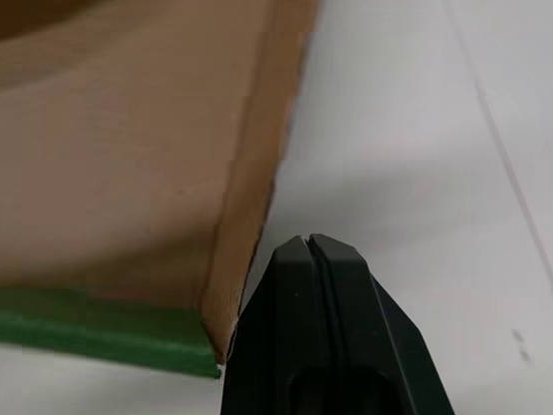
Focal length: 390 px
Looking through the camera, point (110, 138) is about 12 centimeters away.
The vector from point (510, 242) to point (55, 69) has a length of 16 centimeters.
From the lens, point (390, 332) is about 6 centimeters away.
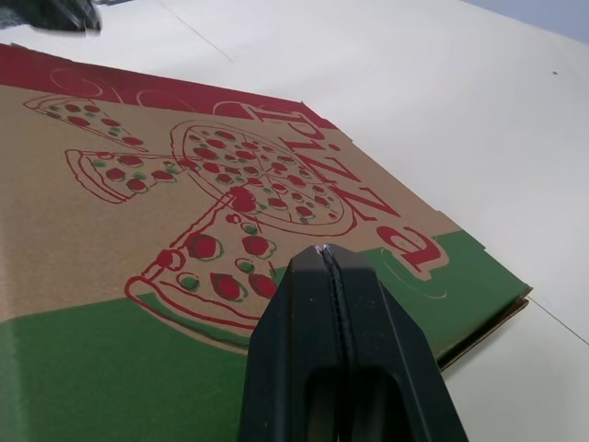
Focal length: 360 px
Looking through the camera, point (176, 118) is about 19 centimeters away.
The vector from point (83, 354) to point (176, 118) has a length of 14 centimeters.
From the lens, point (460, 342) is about 13 centimeters away.
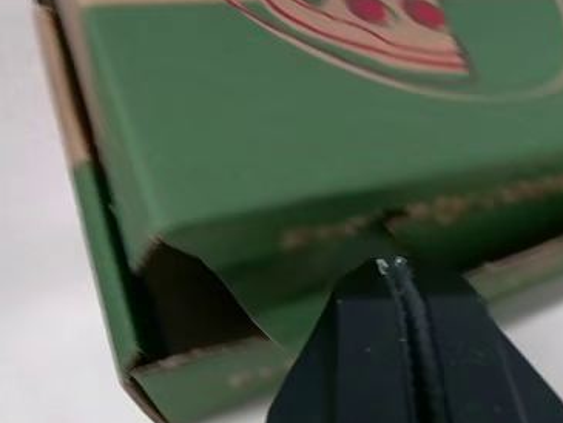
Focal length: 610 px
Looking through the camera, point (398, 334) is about 7 centimeters away.
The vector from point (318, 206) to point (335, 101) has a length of 2 centimeters.
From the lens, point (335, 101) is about 10 centimeters away.
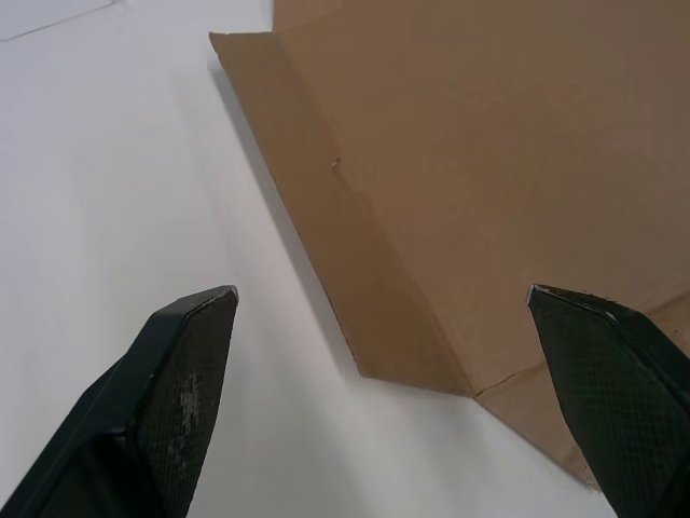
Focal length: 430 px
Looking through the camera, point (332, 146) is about 20 centimeters away.
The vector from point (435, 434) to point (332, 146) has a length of 13 centimeters.
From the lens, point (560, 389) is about 9 centimeters away.
